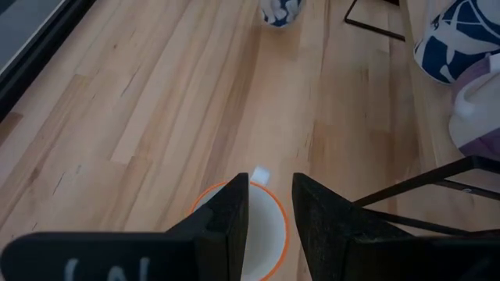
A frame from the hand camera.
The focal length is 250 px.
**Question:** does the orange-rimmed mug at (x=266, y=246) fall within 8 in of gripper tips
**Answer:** yes

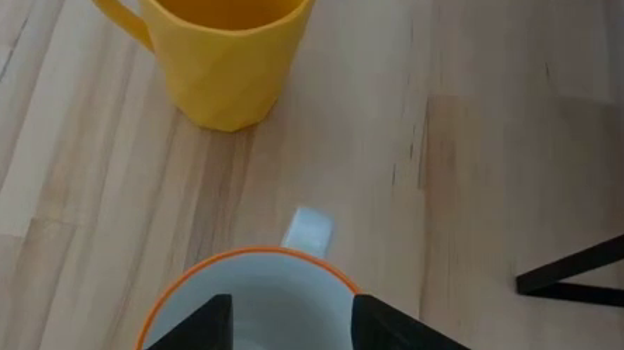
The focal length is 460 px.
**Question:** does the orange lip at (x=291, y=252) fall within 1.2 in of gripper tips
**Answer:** no

